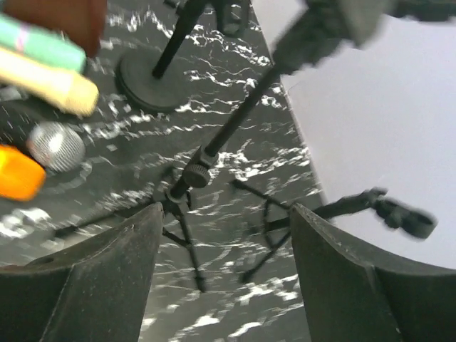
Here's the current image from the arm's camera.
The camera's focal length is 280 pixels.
In a per-half count of items, which half's total, right or left, does the microphone at (62,87) add to?
Left

Poking the stand at (418,224) so it moves away from the image's vertical centre line: left or right side?
Left

Suppose I mirror this picture across its vertical axis. Would the microphone at (62,87) then appear on the left or right?
Right

